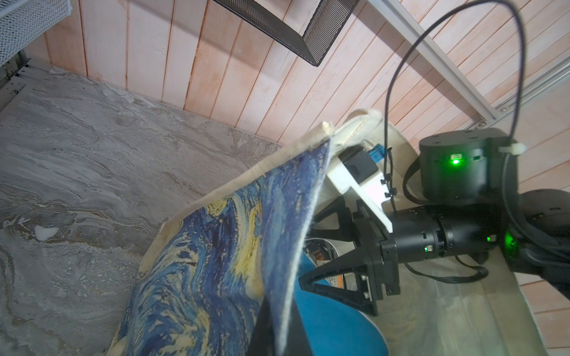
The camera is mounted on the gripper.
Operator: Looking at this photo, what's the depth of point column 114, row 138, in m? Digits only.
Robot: 0.356
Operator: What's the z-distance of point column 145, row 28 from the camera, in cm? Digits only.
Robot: 37.6
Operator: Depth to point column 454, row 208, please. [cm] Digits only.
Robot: 20.7
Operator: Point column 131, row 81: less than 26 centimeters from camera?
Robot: no
